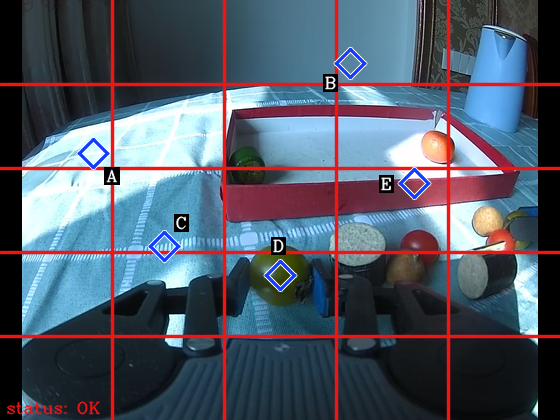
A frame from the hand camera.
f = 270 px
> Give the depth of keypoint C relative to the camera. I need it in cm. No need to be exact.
19 cm
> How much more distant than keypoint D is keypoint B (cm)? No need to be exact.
86 cm
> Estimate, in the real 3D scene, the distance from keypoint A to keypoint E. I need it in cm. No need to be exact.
40 cm
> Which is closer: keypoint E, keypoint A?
keypoint E
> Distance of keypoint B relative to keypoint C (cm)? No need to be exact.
109 cm
